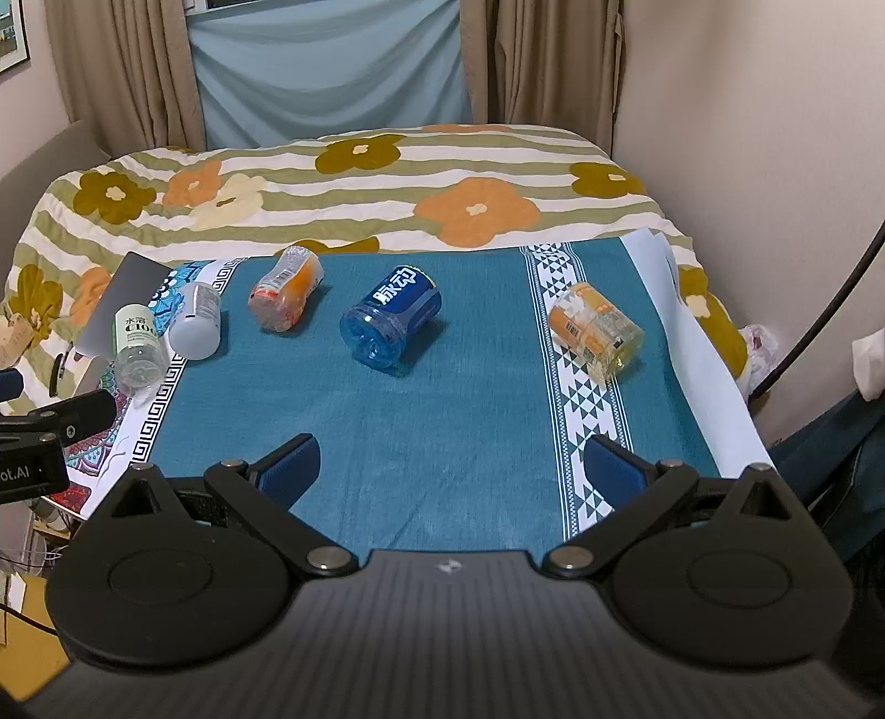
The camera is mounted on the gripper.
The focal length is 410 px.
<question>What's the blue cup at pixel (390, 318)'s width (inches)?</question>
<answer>2.2 in</answer>
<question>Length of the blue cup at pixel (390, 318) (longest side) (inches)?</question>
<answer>4.2 in</answer>
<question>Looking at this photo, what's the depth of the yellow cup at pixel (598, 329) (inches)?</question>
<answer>13.8 in</answer>
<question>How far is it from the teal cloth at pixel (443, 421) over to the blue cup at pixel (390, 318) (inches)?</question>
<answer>4.0 in</answer>
